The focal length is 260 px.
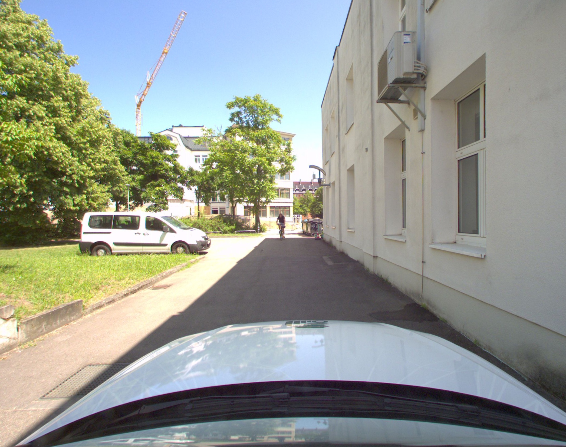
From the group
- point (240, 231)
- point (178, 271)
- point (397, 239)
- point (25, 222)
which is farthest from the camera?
point (240, 231)

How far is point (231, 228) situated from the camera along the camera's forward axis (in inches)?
1082

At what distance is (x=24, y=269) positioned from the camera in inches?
249

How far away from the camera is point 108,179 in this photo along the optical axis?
2426 centimetres

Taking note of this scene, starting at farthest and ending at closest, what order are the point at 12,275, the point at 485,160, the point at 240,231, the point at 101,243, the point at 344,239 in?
the point at 240,231 → the point at 101,243 → the point at 344,239 → the point at 12,275 → the point at 485,160

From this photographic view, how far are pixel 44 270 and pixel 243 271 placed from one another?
4533 mm

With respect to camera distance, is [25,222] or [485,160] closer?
[485,160]

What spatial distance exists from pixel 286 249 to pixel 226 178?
16.5 meters

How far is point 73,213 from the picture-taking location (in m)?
16.5

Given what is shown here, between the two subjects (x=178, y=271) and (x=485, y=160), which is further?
(x=178, y=271)

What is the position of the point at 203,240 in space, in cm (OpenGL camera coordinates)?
(-336, -71, -1166)

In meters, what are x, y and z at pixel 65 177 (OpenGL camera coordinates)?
(-12.49, 2.64, -16.25)

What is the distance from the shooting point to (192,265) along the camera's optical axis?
9204 mm

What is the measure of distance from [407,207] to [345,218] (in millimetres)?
5486

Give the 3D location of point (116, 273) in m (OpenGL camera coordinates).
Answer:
(-4.17, -1.26, -7.05)

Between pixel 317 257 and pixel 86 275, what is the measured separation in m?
6.89

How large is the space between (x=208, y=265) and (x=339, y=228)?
547 cm

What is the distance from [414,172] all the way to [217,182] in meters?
26.3

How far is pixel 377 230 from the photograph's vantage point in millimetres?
6434

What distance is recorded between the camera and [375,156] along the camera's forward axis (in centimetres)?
643

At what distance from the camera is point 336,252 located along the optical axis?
10.8 metres

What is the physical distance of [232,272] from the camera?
772 centimetres

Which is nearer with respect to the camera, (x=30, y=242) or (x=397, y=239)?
(x=397, y=239)
